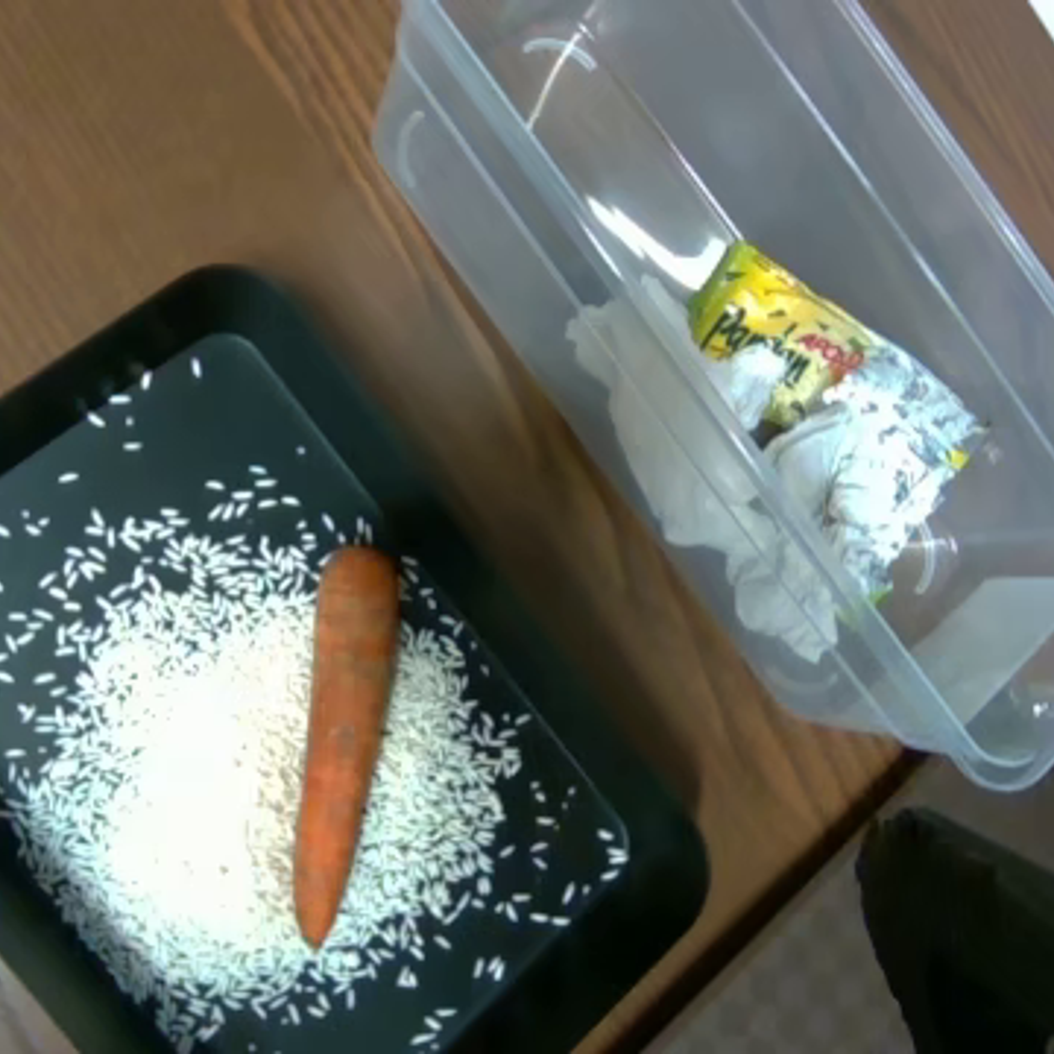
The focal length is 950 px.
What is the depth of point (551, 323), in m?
0.325
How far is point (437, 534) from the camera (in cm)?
34.0
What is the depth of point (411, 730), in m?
0.337
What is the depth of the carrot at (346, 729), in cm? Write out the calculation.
Real size: about 12.6 cm
Edge pixels: (328, 930), (363, 548)
Size in the image = sqrt((363 - 328)^2 + (930 - 548)^2) = 384 px
Depth = focal length * real size / size in the image = 950 * 12.6 / 384 = 31.2 cm
